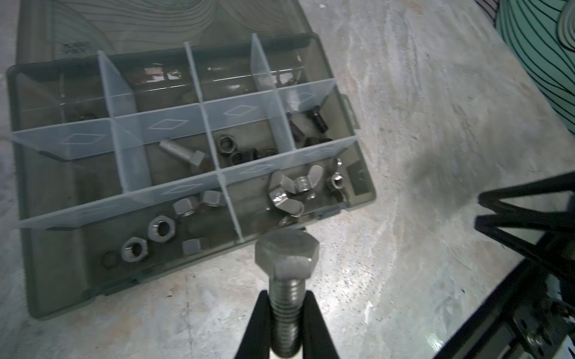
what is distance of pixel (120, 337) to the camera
~7.3 inches
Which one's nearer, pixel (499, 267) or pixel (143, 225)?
Pixel (143, 225)
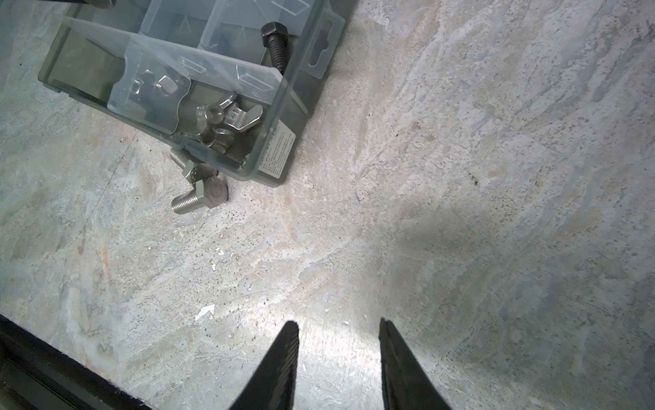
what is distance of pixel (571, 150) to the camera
~5.5 inches
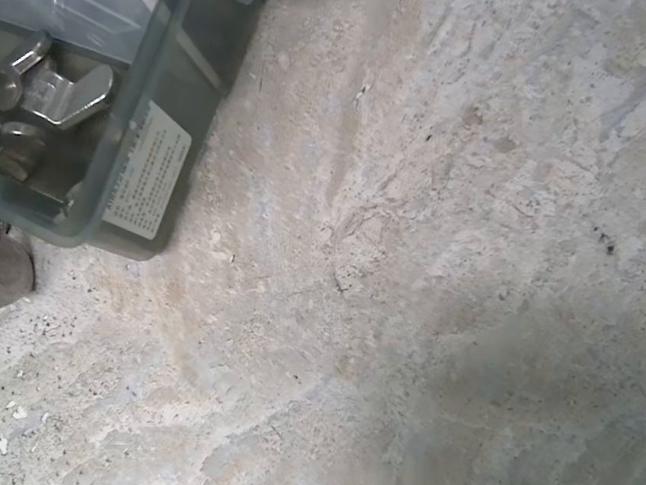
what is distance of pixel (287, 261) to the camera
~6.8 inches
